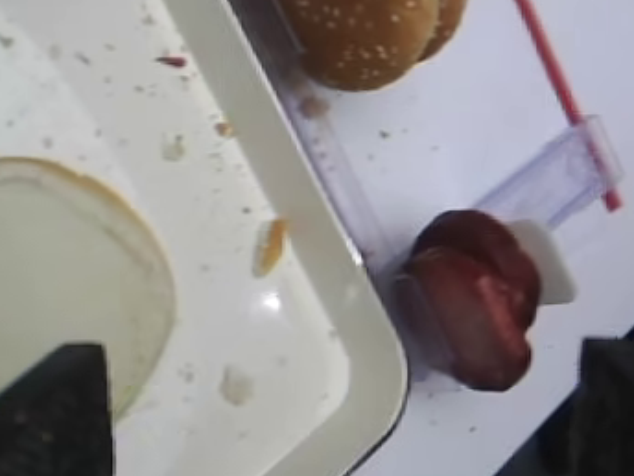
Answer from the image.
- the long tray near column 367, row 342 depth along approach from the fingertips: 0.201 m
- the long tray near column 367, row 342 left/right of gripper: right
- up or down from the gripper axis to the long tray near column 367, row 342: down
